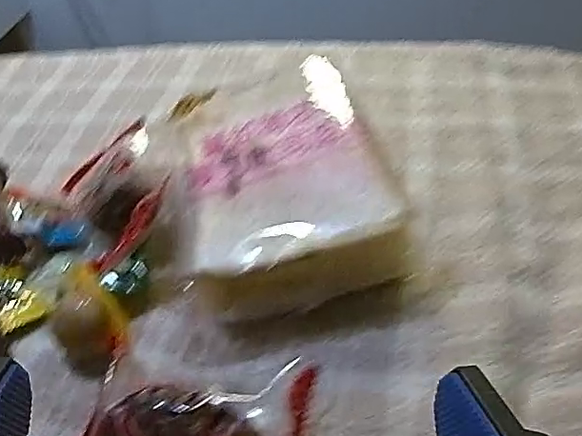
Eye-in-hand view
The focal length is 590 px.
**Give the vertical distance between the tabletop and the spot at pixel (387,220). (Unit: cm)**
~3.1 centimetres.

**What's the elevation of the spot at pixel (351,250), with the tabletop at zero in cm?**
~2.5 centimetres.

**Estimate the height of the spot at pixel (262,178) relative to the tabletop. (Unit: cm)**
~3.2 centimetres.

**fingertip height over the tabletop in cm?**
~6.4 centimetres.

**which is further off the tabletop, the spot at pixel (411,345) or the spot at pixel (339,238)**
The spot at pixel (339,238).

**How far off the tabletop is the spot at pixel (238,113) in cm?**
~3.9 centimetres.

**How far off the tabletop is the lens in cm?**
~17.7 centimetres.

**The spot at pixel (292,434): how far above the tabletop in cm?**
~0.0 centimetres.

